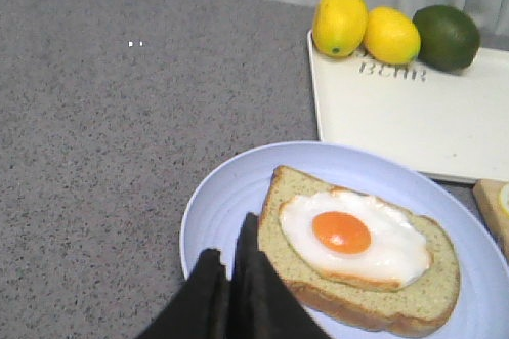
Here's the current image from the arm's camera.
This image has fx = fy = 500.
the fried egg at 358,241 width (real): 103 mm.
the fried egg at 358,241 distance from lens: 340 mm.
